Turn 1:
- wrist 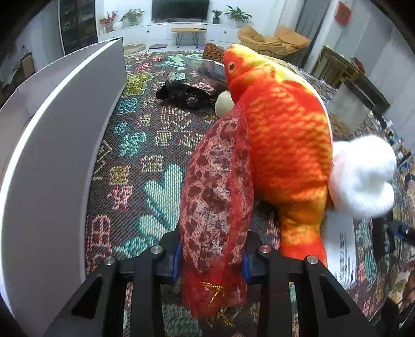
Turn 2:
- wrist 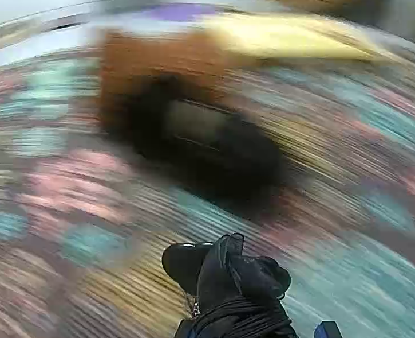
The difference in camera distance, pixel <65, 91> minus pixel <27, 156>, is 68 millimeters.
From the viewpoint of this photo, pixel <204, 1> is 2557 millimeters away.
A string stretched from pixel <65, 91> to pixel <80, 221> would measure 158 millimeters.
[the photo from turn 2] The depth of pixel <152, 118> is 202 millimeters.
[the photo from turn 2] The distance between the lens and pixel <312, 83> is 300 millimeters.
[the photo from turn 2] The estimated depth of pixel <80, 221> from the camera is 177 millimeters.
